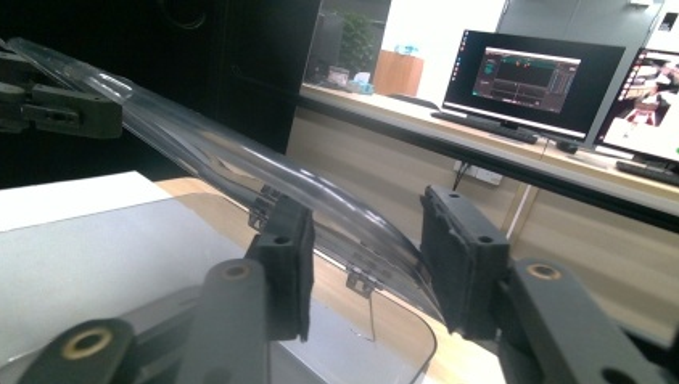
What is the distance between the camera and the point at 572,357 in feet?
0.160

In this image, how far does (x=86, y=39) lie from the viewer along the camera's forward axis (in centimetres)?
109.2

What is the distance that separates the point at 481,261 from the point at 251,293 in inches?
1.83

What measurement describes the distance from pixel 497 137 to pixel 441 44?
2.937 m

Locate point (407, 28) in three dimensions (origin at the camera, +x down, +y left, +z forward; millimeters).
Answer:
(-1883, -784, 3998)

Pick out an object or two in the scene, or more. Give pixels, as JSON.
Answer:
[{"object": "lid", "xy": [240, 172]}]

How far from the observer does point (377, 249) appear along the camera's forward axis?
0.307 feet

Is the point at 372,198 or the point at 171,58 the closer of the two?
the point at 171,58

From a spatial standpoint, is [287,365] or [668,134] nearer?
[287,365]

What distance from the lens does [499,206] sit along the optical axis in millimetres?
1273

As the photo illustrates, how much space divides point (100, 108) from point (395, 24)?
439.6 cm

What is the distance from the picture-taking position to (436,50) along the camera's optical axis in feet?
12.707

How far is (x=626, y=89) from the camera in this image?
1.252 m

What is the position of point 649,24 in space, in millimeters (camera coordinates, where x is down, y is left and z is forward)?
(-1508, -2789, 3143)

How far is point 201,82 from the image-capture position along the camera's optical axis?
1441 mm

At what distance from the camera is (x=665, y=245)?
3.428ft

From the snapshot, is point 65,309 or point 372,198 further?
point 372,198

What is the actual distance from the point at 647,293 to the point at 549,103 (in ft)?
2.482
